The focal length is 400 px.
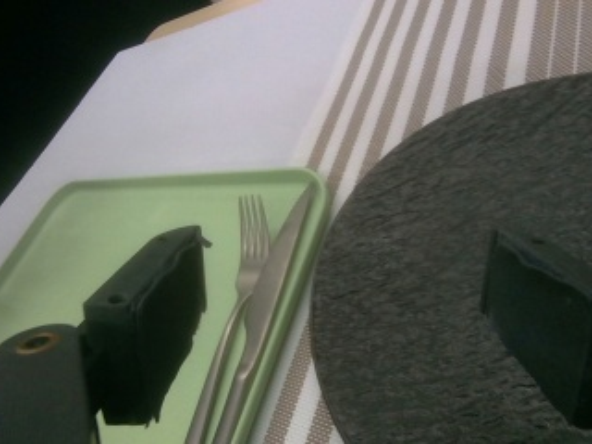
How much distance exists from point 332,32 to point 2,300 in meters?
0.42

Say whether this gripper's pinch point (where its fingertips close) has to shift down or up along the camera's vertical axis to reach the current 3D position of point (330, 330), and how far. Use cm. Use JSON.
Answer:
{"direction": "down", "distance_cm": 4.4}

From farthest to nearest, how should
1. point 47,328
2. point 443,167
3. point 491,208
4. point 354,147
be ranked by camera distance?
point 354,147 → point 443,167 → point 491,208 → point 47,328

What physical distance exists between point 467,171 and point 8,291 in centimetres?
44.1

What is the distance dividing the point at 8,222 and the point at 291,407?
0.49 m

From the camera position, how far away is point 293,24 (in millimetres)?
425

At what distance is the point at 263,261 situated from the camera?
258mm

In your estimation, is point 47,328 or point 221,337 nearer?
point 47,328

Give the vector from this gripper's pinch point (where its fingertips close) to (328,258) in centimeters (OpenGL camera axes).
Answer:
(0.5, -1.2, -9.6)

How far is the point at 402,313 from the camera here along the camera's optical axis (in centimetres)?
18.0

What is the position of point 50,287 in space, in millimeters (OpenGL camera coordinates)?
(-224, -60, -373)

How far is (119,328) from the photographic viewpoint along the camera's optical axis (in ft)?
0.22

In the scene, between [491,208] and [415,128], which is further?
[415,128]

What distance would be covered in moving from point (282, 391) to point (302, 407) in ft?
0.05

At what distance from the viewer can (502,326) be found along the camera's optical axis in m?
0.09

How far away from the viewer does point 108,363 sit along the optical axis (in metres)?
0.07

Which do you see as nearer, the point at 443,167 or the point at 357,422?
the point at 357,422

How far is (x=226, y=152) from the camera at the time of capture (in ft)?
1.17

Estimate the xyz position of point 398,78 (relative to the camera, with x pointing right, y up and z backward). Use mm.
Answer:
(75, 105, -292)

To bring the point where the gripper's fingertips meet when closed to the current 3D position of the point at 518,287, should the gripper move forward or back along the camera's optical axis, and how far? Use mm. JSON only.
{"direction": "back", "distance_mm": 29}

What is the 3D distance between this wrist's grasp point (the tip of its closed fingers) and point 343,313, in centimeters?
8.6

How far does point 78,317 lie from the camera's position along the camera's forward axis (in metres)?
0.33

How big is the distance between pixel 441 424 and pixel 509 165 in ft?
0.41

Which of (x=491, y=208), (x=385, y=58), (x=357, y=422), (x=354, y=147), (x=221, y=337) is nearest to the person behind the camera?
(x=357, y=422)

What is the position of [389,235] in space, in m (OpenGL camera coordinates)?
(0.048, -0.007, -0.203)

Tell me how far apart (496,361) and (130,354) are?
140 millimetres

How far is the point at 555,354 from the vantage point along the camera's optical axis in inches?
2.85
